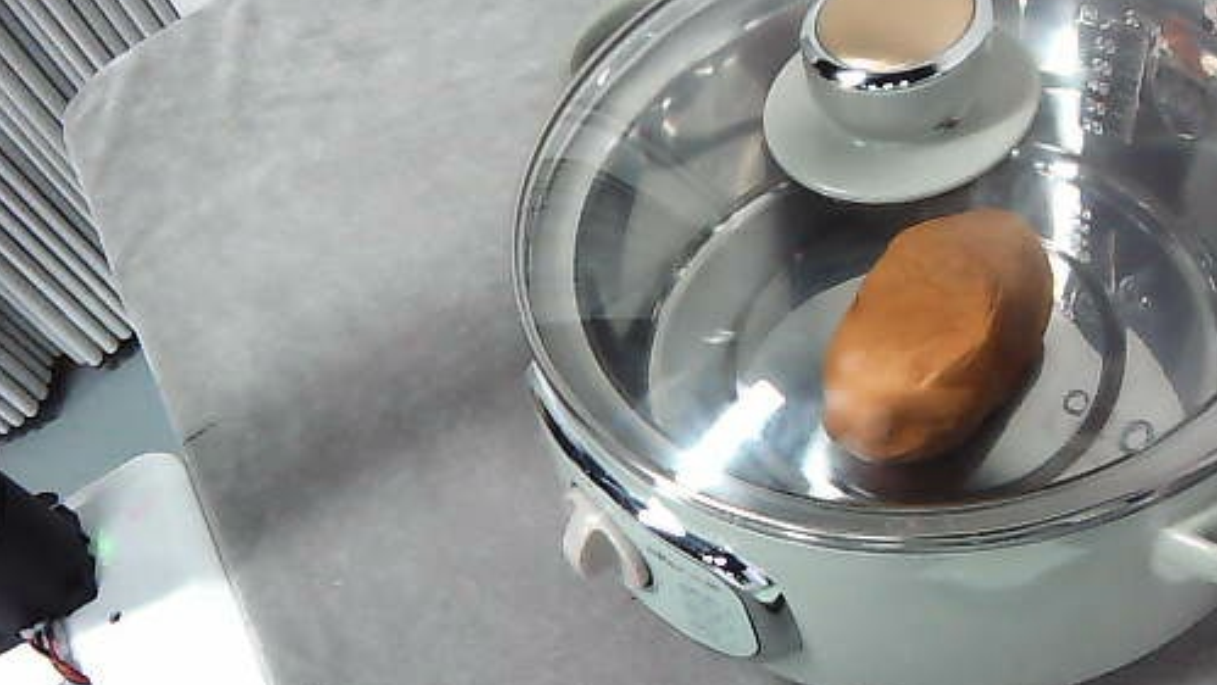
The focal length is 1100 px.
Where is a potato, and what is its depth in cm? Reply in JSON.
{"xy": [937, 340], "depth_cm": 33.0}
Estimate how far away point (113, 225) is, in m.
0.637
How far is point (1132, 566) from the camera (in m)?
0.275
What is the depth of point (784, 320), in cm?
43.1
